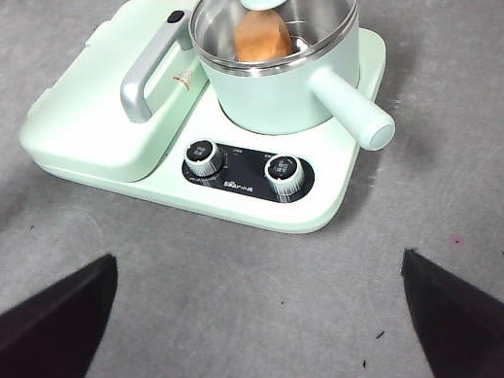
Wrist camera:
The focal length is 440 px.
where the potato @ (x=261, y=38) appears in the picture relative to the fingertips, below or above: above
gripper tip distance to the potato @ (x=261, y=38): 31.0 centimeters
